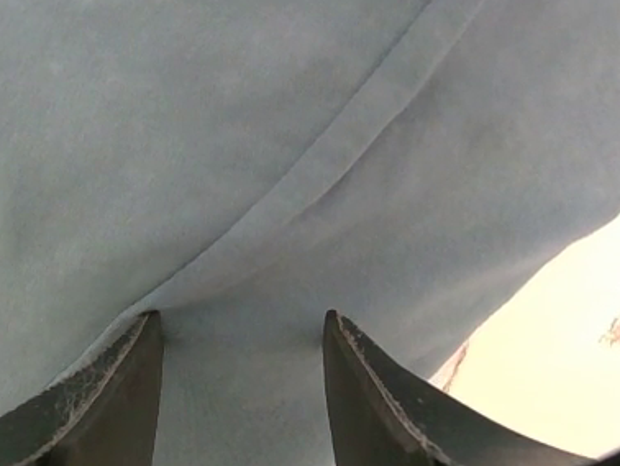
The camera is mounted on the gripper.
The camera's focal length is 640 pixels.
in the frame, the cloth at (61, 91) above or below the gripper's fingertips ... above
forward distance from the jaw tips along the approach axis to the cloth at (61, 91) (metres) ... 0.034
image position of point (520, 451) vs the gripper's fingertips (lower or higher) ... lower
